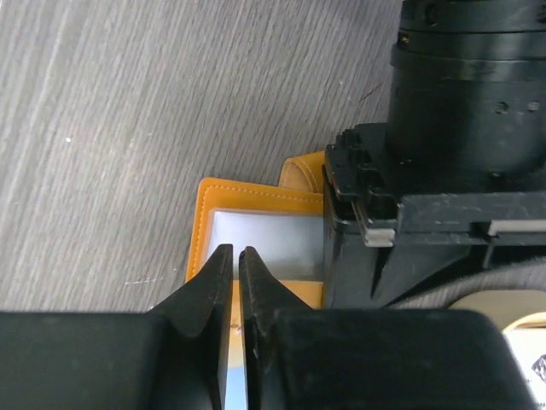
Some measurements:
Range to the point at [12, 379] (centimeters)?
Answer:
2.8cm
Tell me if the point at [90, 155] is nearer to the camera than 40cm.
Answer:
yes
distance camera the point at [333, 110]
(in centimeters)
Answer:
20.1cm
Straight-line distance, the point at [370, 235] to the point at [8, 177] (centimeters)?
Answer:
16.8cm
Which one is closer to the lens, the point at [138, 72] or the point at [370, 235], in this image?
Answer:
the point at [370, 235]
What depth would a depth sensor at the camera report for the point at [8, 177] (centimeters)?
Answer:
16.7cm
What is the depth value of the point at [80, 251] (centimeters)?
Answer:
17.9cm
